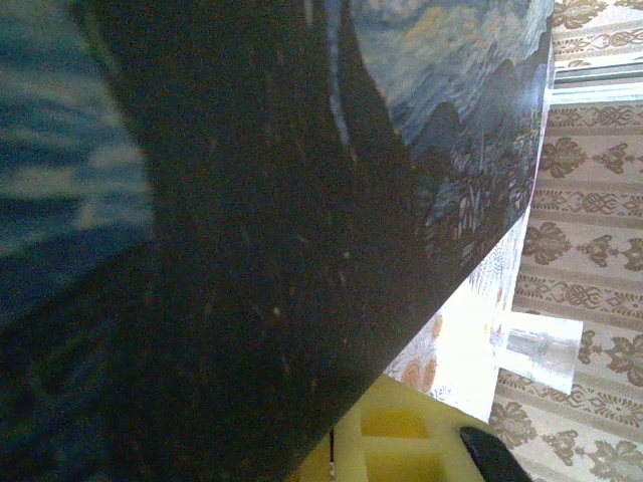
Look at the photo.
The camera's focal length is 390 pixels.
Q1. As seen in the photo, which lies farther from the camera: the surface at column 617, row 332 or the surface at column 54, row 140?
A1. surface at column 617, row 332

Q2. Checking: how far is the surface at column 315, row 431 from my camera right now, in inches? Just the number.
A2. 2.3

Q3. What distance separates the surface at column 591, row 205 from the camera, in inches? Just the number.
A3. 23.0

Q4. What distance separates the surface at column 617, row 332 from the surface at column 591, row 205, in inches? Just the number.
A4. 7.4

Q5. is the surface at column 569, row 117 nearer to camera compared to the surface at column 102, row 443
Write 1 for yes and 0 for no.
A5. 0

